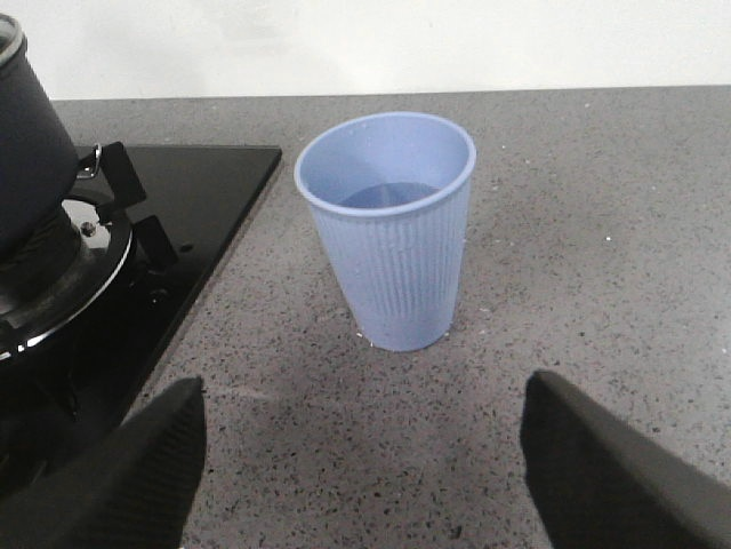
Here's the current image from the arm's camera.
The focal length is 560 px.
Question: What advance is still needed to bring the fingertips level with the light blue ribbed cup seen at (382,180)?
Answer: I'd say 0.179 metres.

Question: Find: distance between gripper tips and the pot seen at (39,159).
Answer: The pot seen at (39,159) is 0.293 metres away.

